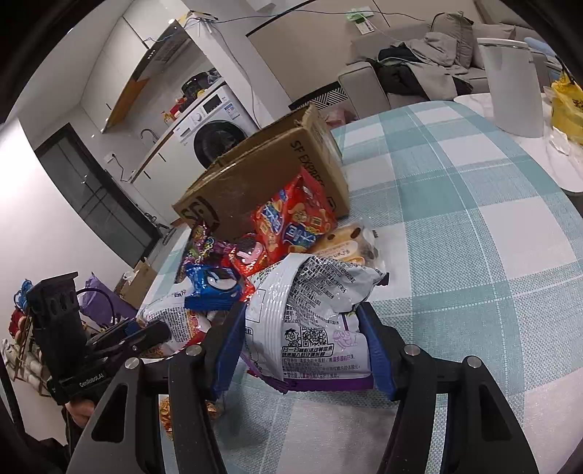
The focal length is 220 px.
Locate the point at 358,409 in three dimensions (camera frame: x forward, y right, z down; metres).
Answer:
(0.130, 0.041, 0.114)

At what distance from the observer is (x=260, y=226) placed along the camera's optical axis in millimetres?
242

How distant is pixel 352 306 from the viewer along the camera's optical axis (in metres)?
0.13

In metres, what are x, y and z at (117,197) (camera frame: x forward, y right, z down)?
(2.239, -2.549, -0.756)

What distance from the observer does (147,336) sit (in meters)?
0.14

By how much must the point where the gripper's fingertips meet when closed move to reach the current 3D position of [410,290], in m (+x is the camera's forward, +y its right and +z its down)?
(0.043, 0.091, -0.005)

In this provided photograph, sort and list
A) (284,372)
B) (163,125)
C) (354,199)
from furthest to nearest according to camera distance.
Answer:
1. (163,125)
2. (354,199)
3. (284,372)

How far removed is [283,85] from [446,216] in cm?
247.3

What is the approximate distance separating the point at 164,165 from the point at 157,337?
8.595ft

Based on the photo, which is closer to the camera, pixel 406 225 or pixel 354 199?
pixel 406 225

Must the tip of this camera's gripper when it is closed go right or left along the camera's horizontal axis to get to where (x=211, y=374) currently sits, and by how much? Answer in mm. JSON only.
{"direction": "left", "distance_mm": 33}

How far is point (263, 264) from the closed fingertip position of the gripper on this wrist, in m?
0.14

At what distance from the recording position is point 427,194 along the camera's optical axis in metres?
0.23

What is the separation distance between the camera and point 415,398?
0.167ft

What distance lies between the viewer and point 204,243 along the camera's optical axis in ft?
0.97

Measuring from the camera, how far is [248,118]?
155.2 cm

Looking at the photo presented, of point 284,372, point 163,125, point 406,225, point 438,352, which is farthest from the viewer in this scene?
point 163,125

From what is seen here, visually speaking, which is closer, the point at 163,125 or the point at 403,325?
the point at 403,325

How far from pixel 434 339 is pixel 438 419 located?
2.41 inches

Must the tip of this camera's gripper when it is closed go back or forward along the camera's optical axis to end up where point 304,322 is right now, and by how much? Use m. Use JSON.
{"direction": "back", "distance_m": 0.023}

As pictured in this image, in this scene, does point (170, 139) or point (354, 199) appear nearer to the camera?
point (354, 199)

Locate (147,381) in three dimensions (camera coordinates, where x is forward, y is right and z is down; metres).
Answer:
(0.058, -0.058, 0.048)

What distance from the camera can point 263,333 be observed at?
10.1 cm

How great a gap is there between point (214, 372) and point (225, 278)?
0.18m

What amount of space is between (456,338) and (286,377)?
0.402ft

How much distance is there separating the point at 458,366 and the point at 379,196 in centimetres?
24.1

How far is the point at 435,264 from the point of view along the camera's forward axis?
17.3 cm
